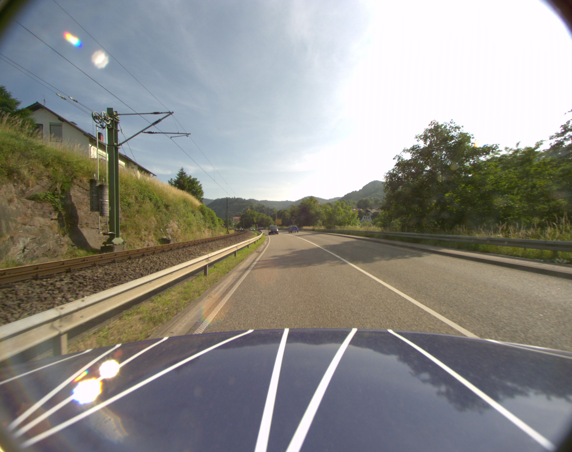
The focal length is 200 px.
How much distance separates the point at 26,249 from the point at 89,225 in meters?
3.12

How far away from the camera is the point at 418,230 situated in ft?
49.1

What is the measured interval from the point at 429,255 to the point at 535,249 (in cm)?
300

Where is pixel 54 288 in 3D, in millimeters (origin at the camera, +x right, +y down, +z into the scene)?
(-4498, 1168, 3877)

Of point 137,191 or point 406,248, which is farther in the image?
point 137,191

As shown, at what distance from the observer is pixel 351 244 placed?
1476 centimetres

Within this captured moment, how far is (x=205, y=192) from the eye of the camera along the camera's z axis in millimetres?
49566

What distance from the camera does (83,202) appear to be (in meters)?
10.6

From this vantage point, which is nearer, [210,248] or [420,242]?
[210,248]

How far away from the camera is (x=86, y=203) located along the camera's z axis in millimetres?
10676

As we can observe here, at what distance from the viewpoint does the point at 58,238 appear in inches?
353

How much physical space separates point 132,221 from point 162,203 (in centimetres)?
487

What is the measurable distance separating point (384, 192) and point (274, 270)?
50.5ft

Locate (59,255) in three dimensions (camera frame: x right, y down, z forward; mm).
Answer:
(-10118, 1202, 8915)

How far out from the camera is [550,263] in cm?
614

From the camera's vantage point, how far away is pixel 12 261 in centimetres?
733

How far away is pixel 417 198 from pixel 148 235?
64.1 feet

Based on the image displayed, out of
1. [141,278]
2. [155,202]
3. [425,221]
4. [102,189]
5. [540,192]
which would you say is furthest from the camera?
[540,192]

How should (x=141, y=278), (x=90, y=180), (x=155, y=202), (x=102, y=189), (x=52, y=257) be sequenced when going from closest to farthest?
(x=141, y=278)
(x=52, y=257)
(x=102, y=189)
(x=90, y=180)
(x=155, y=202)

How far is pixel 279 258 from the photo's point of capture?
33.9ft

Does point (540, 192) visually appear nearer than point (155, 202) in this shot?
No

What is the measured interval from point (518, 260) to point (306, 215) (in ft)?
167

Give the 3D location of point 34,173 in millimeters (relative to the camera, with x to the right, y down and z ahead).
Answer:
(-10505, -2285, 8365)
